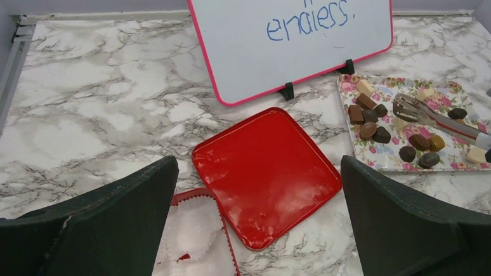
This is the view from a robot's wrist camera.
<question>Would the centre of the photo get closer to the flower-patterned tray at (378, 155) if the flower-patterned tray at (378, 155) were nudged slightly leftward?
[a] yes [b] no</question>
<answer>[a] yes</answer>
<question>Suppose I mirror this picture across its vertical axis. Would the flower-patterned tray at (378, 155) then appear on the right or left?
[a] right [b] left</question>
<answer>[b] left</answer>
